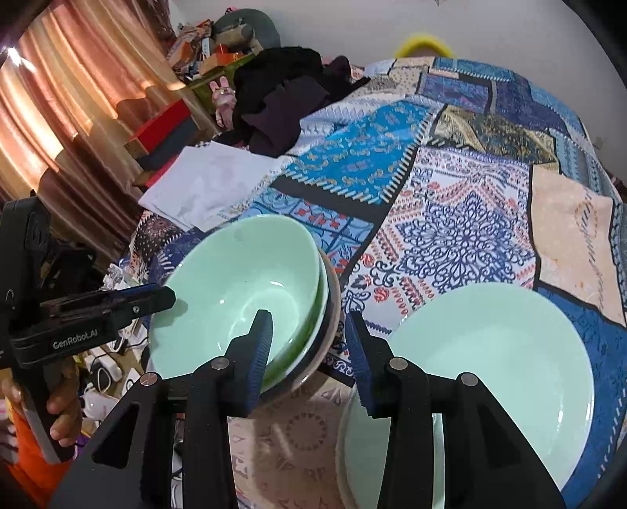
- What's the camera's distance to the spot at [384, 101]? (in cm) Reply in plain English.
- The spot at [384, 101] sits 40.3cm from the camera.
- Given 3cm, is the spot at [168, 385] nearer the camera than that?
- No.
- Less than 60cm from the camera: is that where the spot at [275, 193] is?
- Yes.
- How far does the spot at [243, 314] lie from the point of view of this shot? (in cm) Reply in plain English.
- The distance between the lens and the spot at [243, 314] is 19.4cm.
